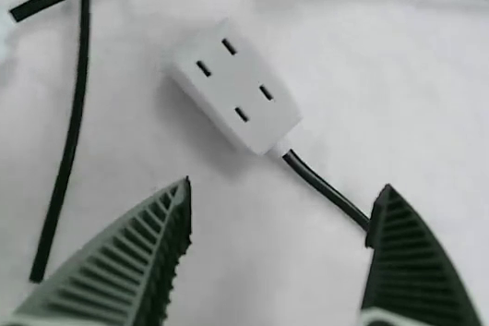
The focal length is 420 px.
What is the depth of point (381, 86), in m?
0.20
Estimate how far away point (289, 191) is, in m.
0.19
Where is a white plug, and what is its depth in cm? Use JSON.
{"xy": [218, 67], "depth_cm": 16.4}
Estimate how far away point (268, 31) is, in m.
0.19
